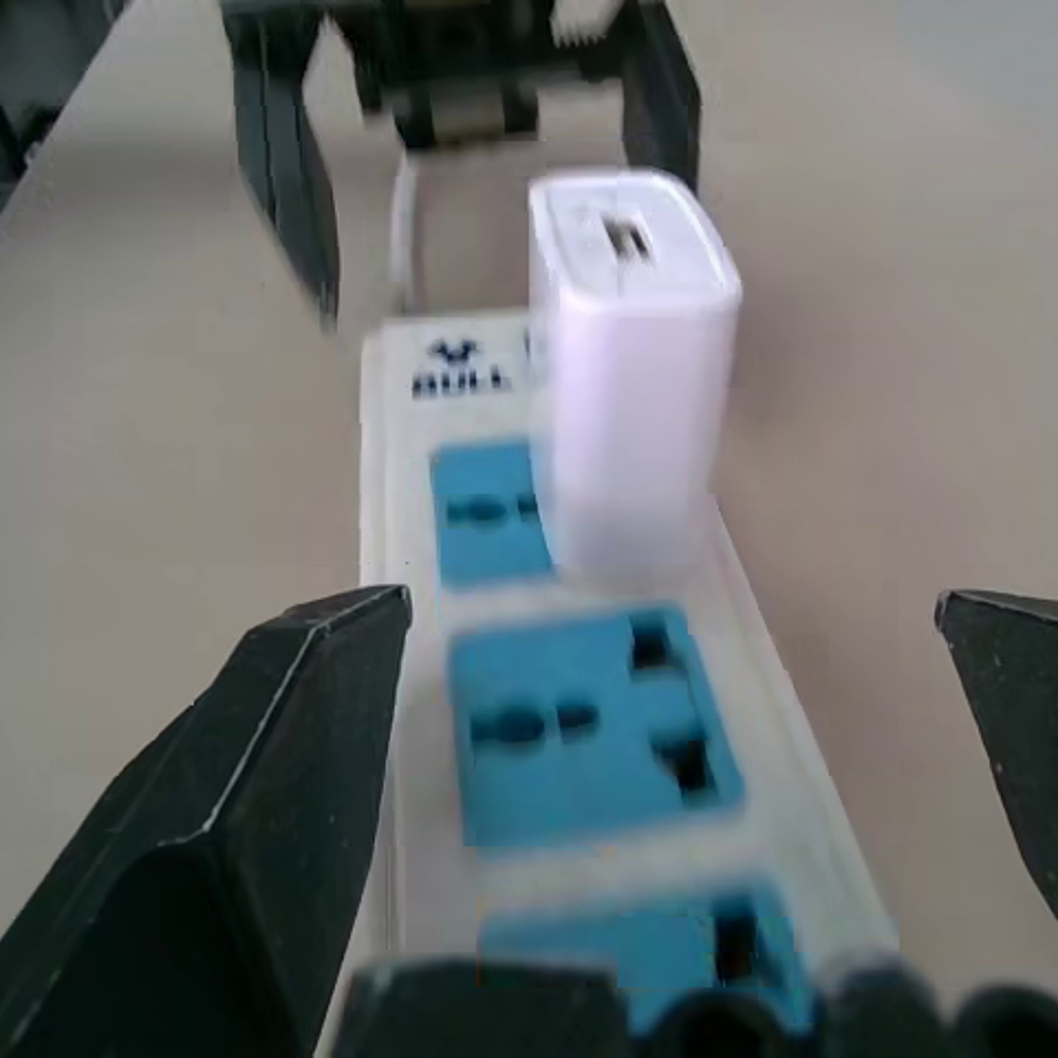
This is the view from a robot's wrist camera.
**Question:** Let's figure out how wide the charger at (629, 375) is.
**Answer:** 2.5 cm

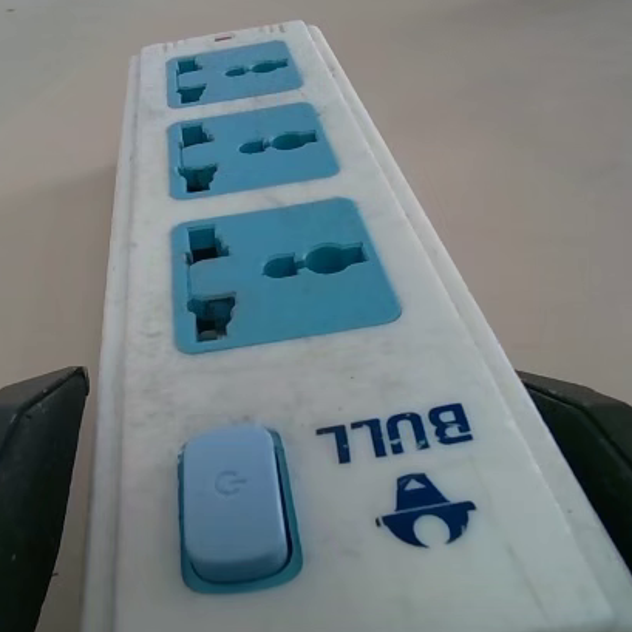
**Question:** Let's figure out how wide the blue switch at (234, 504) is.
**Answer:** 1.2 cm

